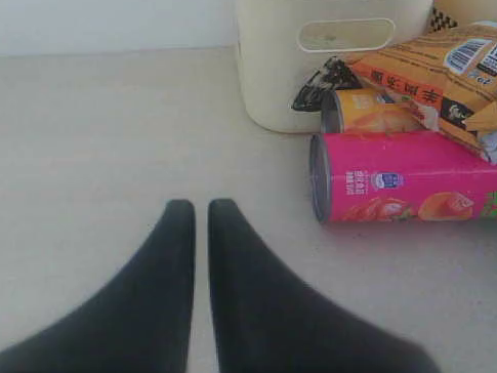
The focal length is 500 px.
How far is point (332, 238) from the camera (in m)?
0.374
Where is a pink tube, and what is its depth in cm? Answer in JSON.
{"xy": [430, 192], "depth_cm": 34.4}
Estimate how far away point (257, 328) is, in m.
0.062
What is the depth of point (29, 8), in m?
0.647
